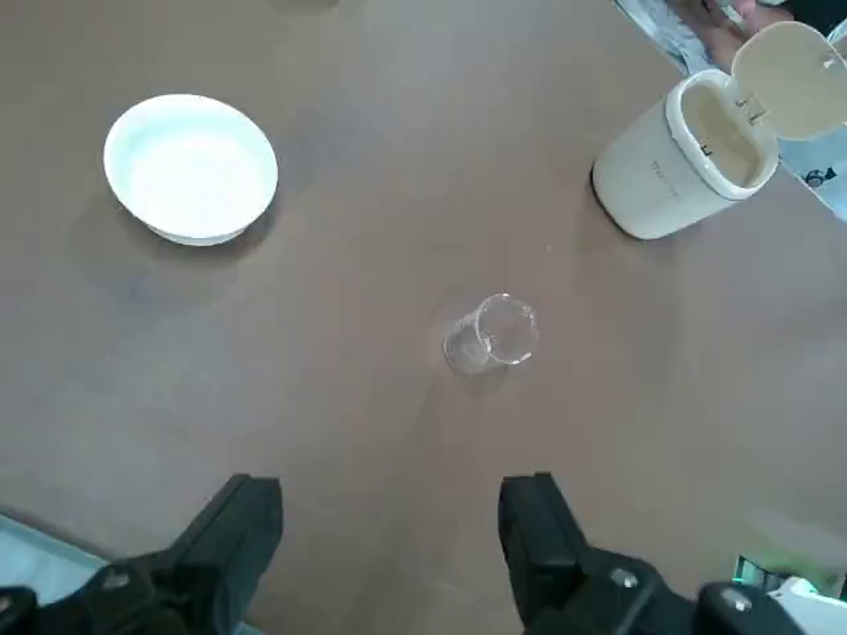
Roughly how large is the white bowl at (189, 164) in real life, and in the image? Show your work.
True size: about 11.8 cm
Edges: (132, 107), (249, 224)
Size in pixels = sqrt((249 - 132)^2 + (224 - 107)^2) = 165 px
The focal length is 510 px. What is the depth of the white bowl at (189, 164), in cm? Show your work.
Depth = focal length * true size / size in pixels = 510 * 11.8 / 165 = 36.5 cm
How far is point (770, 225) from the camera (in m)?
0.712
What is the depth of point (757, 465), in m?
0.563
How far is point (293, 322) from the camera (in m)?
0.418
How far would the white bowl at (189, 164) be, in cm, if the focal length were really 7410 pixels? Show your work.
Depth = focal length * true size / size in pixels = 7410 * 11.8 / 165 = 529.9 cm
